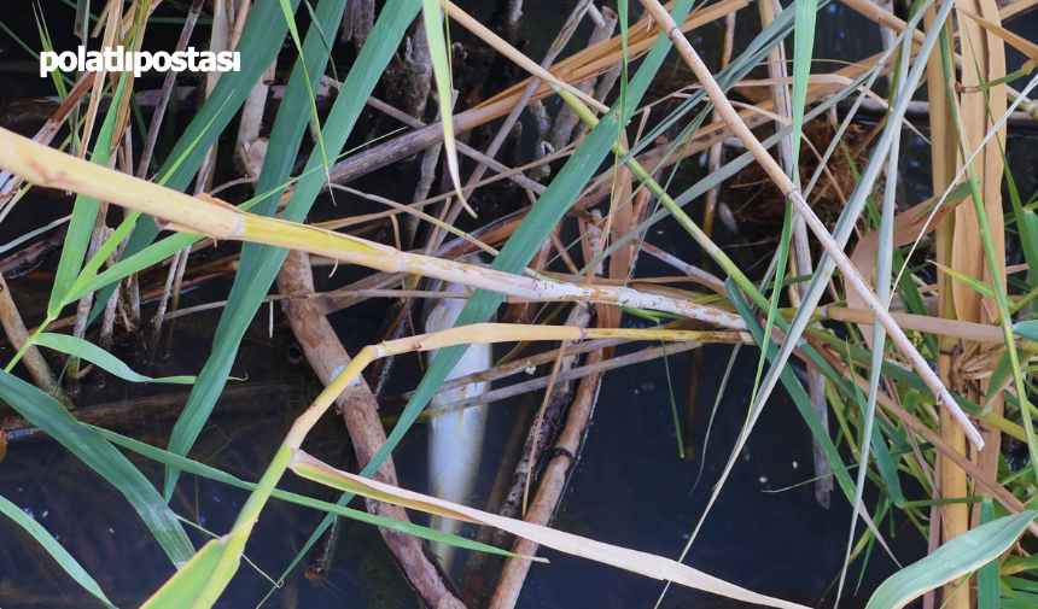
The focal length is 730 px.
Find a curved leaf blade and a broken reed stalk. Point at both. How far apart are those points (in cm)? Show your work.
Curved leaf blade: at (101, 358), depth ≈ 49.5 cm
Broken reed stalk: at (344, 381), depth ≈ 36.8 cm
Gap across the image ≈ 19.6 cm
Depth gap = 49.5 − 36.8 = 12.7 cm
Total distance = √(gap across the image² + depth gap²) = √(19.6² + 12.7²) = 23.4 cm
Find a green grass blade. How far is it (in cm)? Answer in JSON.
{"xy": [880, 341], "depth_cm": 46.8}
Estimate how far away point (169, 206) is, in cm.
28.7
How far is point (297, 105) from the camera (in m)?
0.492
